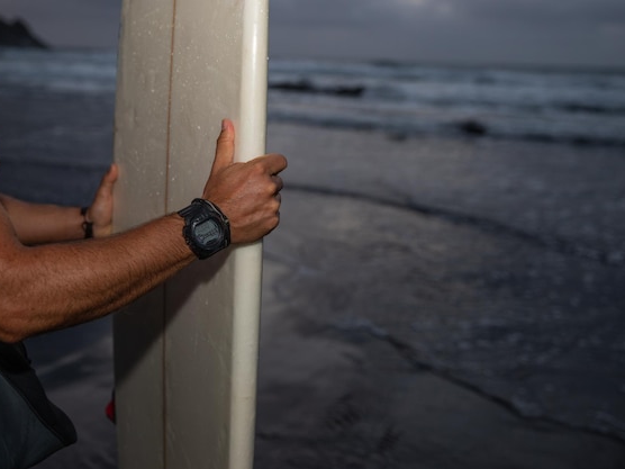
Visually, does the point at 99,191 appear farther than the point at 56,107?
No

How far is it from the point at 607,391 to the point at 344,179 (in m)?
5.64

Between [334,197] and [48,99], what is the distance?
1265 cm

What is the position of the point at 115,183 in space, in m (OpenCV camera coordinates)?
(-0.63, -0.16, 2.10)

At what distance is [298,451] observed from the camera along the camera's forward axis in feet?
8.61

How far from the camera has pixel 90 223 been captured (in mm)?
2125

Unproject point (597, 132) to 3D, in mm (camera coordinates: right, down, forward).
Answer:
(6909, -2480, 15730)

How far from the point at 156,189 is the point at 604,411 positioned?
241 centimetres

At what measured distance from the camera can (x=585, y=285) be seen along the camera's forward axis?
4826 millimetres

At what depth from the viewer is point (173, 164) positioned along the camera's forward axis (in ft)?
5.93

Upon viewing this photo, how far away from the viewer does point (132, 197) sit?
2.01 meters

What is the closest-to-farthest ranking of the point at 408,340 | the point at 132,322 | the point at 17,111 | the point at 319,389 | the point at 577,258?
1. the point at 132,322
2. the point at 319,389
3. the point at 408,340
4. the point at 577,258
5. the point at 17,111

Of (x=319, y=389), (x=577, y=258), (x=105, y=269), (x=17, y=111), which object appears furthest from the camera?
(x=17, y=111)

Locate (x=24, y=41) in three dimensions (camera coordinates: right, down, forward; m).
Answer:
(-31.82, -21.34, 72.15)

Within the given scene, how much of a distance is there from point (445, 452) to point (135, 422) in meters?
1.30

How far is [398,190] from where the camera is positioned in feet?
26.4

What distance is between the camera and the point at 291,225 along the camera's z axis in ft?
19.9

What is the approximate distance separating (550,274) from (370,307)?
5.58ft

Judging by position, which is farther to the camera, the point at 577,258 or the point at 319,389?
the point at 577,258

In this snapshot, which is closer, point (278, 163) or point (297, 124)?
point (278, 163)

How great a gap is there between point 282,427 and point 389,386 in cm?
66

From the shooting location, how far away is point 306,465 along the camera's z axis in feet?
8.36

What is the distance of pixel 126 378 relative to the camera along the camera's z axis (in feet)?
7.05
